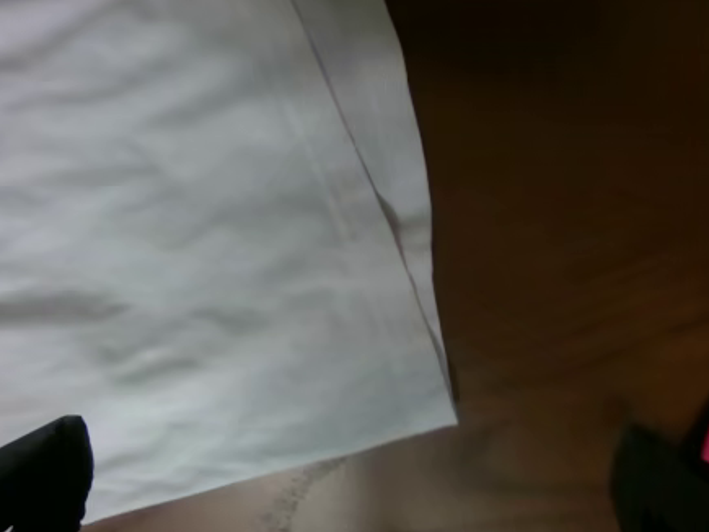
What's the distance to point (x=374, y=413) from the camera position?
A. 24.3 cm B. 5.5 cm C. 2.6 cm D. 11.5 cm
A
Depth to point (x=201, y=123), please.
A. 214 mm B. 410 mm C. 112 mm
A
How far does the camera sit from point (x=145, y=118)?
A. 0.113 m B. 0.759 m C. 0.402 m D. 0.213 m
D
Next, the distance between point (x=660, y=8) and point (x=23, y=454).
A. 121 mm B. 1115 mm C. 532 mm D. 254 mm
D
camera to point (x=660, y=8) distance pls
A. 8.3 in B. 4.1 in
A
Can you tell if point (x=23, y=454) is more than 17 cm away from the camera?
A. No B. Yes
A
